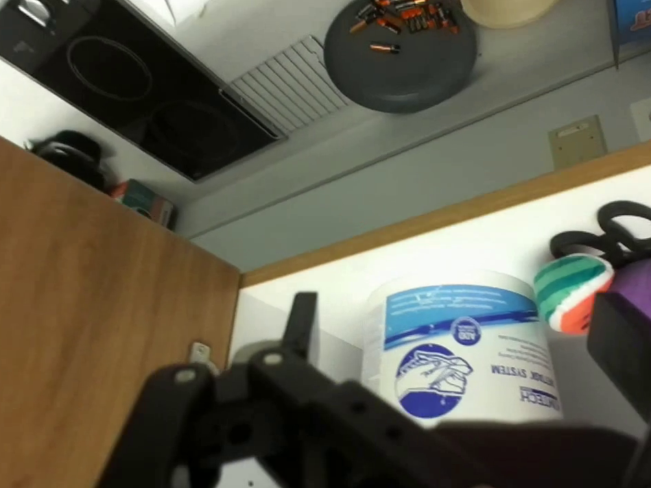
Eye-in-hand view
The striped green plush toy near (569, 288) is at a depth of 36 cm.
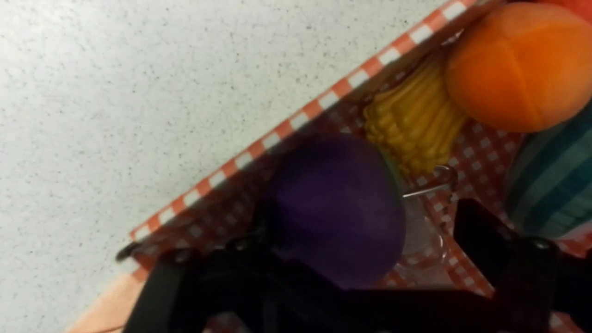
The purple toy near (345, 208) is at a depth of 14 cm.
